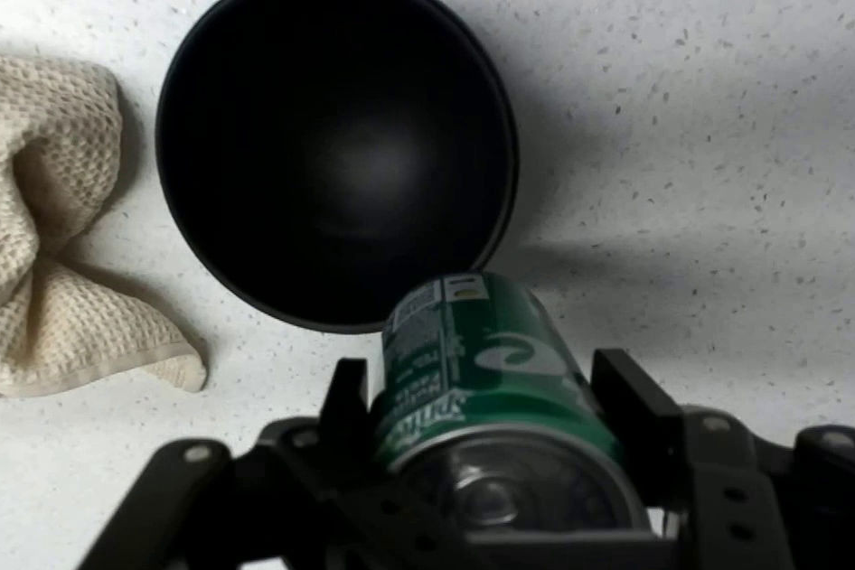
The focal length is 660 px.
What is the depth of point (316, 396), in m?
0.330
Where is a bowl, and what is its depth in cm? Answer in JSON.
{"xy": [333, 180], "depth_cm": 26.7}
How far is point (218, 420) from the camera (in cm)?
34.9
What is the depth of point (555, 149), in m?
0.261
